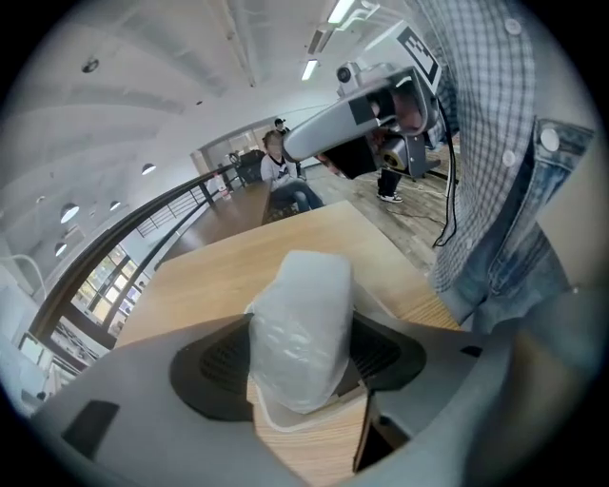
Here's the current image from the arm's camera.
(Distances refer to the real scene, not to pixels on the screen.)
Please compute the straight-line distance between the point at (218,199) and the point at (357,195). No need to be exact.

2.01 m

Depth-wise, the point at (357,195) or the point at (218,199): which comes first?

The point at (218,199)

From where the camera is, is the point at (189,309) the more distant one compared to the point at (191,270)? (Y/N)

N

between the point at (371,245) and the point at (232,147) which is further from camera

The point at (232,147)

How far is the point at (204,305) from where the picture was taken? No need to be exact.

0.26 m

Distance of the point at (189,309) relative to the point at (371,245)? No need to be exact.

0.42 m

